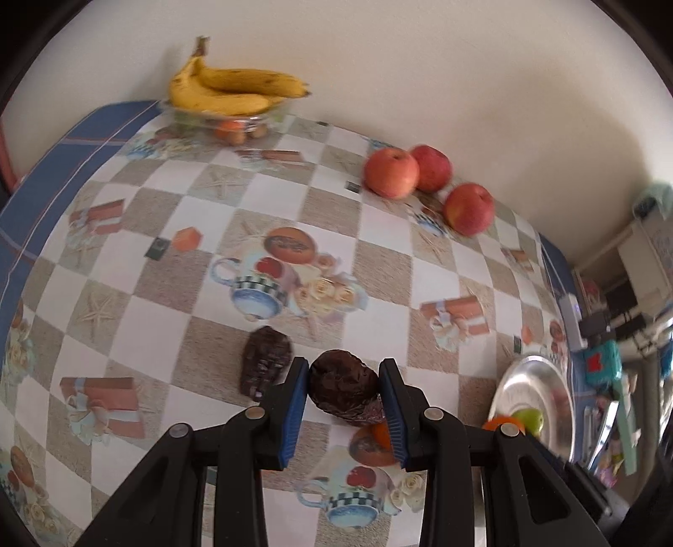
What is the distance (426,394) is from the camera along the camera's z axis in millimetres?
218

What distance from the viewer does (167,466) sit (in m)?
0.05

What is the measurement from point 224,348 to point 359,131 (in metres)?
0.39

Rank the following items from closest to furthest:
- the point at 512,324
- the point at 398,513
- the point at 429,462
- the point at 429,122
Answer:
the point at 429,462, the point at 398,513, the point at 512,324, the point at 429,122

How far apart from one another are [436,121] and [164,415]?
50.9 cm

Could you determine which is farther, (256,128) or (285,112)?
(285,112)

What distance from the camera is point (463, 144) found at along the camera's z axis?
35.6 centimetres

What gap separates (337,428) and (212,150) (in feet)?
1.12

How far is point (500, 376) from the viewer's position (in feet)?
0.83

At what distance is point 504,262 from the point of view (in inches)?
13.56

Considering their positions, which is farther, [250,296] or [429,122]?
[429,122]

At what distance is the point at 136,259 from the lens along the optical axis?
0.597 feet

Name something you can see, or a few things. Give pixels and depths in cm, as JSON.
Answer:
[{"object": "dark wrinkled fruit", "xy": [343, 389], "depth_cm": 9.7}]

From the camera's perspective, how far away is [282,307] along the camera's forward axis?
0.693ft

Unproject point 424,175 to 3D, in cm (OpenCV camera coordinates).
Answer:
(11.7, -16.9, 32.0)

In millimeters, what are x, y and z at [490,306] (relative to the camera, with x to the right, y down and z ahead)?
(186, 13, 283)

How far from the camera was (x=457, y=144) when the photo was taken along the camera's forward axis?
1.179 feet

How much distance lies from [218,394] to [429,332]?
199 millimetres
